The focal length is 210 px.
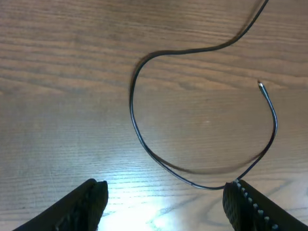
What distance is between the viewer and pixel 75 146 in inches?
12.29

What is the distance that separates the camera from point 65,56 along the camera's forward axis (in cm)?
29.5

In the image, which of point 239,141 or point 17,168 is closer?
point 17,168

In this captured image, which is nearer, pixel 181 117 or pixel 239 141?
pixel 181 117

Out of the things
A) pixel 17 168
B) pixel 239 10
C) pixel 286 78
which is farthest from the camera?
pixel 286 78

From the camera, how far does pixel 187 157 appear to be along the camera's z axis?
1.146ft

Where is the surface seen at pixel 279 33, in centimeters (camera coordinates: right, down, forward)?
(22.0, -14.4, 35.7)

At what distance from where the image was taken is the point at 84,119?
31.0cm

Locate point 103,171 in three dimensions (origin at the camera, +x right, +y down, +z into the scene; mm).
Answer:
(-75, 85, 324)

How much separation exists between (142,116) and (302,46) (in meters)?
0.318

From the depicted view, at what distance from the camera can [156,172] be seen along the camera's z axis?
0.341 metres

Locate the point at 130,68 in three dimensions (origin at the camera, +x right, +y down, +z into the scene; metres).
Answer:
(-0.034, -0.069, 0.314)

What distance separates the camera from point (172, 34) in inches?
12.62

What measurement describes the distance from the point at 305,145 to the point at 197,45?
292mm

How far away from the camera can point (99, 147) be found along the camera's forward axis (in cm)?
31.9

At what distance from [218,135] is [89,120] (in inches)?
8.22

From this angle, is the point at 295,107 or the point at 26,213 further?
the point at 295,107

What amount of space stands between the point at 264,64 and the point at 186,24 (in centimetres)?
15.6

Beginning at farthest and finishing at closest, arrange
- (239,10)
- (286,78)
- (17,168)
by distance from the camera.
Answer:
(286,78), (239,10), (17,168)

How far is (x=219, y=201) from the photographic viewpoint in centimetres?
37.2

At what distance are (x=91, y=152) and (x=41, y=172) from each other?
7.3cm

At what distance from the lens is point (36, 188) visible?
30.9 centimetres

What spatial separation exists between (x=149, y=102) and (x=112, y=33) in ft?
0.367
